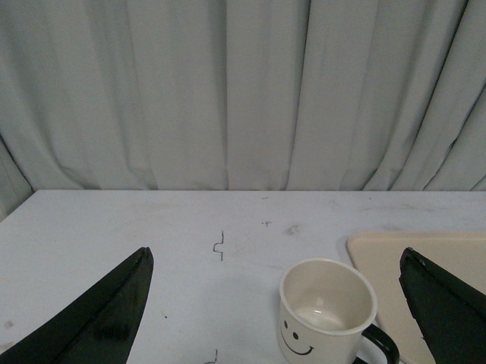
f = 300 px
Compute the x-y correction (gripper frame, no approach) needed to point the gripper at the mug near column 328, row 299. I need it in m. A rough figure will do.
Right by 0.10 m, down by 0.24 m.
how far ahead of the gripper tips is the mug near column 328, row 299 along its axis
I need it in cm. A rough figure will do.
18 cm.
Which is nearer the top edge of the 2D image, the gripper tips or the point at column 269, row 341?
The gripper tips.
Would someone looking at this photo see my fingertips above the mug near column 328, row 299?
Yes.
